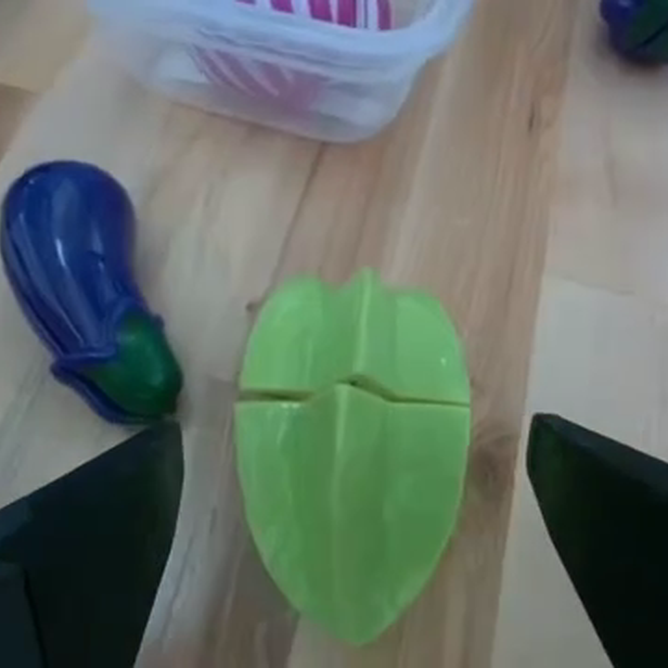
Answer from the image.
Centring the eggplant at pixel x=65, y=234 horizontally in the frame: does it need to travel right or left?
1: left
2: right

2

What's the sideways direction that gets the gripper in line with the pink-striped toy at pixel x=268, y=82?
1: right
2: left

2

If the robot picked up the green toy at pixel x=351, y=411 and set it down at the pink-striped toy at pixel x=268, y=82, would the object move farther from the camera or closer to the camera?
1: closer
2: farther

2

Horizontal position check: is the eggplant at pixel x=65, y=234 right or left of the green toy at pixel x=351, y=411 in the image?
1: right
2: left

2

